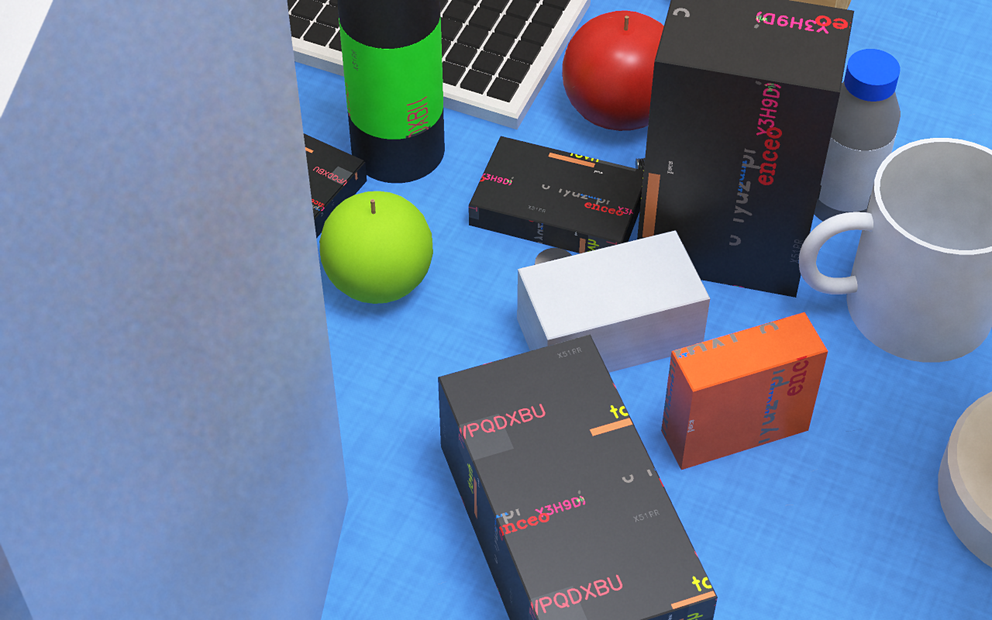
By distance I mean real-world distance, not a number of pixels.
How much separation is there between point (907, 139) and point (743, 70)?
0.248m

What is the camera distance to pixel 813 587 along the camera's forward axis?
0.923 meters

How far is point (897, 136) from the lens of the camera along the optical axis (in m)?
1.128

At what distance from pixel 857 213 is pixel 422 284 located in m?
0.261

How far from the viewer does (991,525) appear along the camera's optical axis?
2.980 ft

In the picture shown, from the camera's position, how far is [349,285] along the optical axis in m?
1.010

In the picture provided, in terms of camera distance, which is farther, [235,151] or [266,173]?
[266,173]

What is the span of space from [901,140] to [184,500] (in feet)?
2.172

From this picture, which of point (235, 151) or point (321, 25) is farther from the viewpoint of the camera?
point (321, 25)

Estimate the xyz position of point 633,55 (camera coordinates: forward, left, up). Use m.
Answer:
(1.078, -0.085, 0.157)

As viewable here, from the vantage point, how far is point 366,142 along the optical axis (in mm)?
1081

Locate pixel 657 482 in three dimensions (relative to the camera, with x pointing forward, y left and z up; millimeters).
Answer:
(884, -82, -87)

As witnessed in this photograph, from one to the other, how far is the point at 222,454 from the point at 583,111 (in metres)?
0.512

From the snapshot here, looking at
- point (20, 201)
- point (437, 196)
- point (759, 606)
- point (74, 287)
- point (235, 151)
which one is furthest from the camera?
point (437, 196)

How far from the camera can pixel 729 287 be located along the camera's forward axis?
1.050 m

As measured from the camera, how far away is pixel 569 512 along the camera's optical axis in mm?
873

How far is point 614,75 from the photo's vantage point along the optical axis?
107.8 cm

